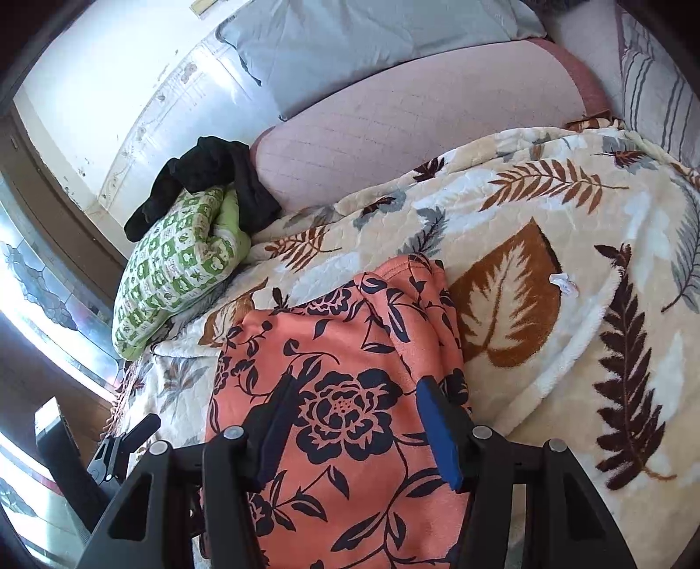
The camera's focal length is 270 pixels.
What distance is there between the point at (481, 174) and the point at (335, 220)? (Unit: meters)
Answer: approx 0.245m
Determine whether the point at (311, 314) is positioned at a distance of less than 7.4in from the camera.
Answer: nope
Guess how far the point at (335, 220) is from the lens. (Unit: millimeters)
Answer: I'd estimate 436mm.
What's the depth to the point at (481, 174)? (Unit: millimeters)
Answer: Depth: 304mm.
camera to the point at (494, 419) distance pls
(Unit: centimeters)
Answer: Depth: 15.6cm.
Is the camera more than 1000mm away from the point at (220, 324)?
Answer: nope
